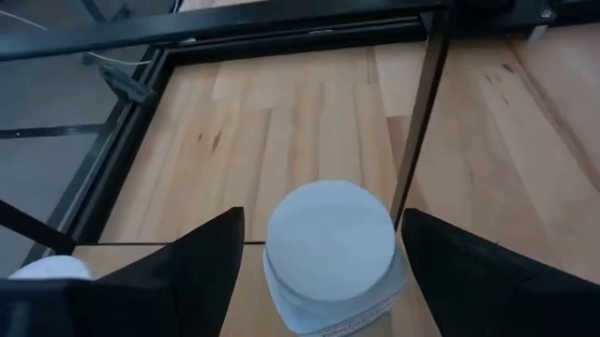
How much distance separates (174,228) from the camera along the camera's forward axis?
24.7 centimetres

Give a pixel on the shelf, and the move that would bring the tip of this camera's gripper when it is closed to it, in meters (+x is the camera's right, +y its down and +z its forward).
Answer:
(282, 112), offset (-0.030, -0.079, 0.203)

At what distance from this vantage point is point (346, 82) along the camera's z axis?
0.326m

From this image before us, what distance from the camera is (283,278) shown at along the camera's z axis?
80mm

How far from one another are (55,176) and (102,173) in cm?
154.5

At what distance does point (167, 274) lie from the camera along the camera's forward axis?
0.060 m

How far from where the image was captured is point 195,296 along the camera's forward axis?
0.216ft

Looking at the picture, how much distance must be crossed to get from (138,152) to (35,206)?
4.859 ft

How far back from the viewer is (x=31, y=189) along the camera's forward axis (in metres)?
1.417

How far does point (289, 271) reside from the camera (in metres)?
0.080

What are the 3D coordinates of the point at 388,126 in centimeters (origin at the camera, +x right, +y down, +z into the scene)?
(8.0, -4.1, 28.1)

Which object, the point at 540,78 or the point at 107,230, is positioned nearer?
the point at 107,230

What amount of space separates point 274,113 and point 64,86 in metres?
2.160

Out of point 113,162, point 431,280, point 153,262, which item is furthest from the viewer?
point 113,162

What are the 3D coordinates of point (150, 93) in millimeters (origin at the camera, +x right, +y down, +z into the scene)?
(-168, -87, 334)

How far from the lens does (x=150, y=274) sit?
0.197 ft

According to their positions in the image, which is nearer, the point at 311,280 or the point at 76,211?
the point at 311,280

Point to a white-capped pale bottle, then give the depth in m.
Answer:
[330, 245], 0.081 m

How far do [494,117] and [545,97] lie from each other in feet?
0.180
